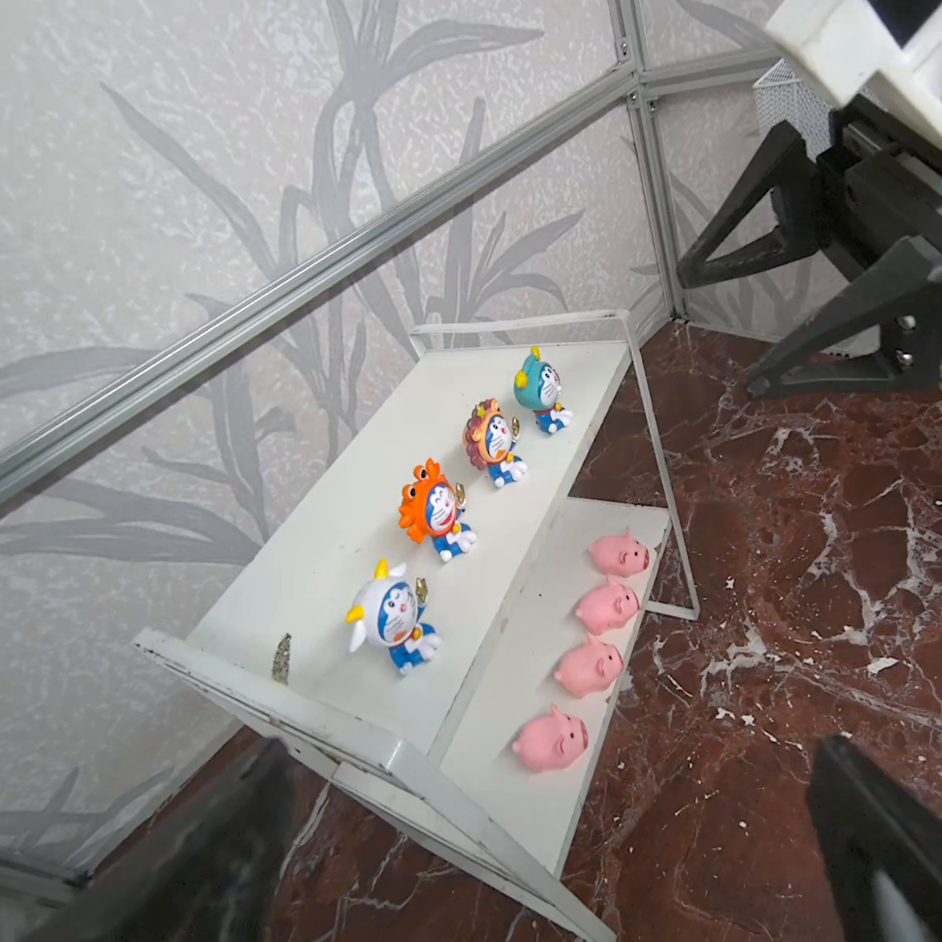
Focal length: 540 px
end effector lateral offset to the orange-hooded plastic figurine at (430,501): 59 millimetres to the left
tool tip to the orange-hooded plastic figurine at (430,501) along axis: 176 millimetres
